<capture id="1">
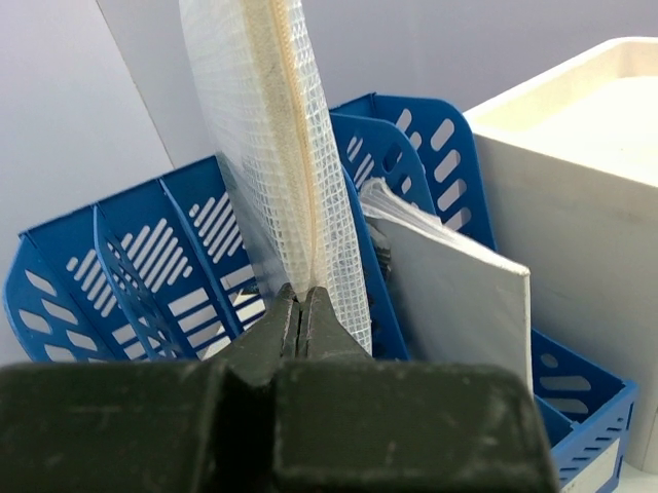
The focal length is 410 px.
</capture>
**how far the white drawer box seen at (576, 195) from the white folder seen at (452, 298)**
11.4 cm

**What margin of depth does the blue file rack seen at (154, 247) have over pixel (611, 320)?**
4.8 cm

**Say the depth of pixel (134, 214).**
30.9 cm

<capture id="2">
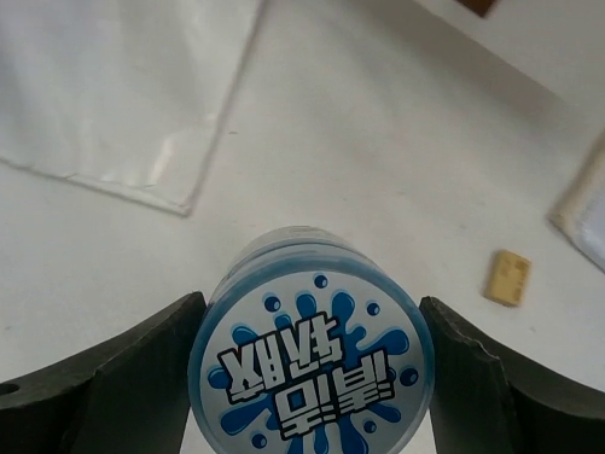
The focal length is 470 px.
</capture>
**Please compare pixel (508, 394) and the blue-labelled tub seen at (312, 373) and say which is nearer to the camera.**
pixel (508, 394)

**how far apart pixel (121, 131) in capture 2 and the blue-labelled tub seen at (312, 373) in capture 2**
22.4 cm

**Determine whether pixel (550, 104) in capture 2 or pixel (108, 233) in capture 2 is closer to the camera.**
pixel (108, 233) in capture 2

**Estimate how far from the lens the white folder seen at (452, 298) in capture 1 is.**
23.7 cm

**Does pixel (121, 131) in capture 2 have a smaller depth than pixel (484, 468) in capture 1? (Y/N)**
N

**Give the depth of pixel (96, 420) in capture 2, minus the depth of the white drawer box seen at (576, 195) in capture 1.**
-18.1 cm

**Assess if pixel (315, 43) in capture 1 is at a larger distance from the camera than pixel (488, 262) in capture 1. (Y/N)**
Y

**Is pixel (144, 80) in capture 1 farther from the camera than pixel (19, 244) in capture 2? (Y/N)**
Y

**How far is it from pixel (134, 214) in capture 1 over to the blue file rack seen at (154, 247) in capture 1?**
3.4 cm

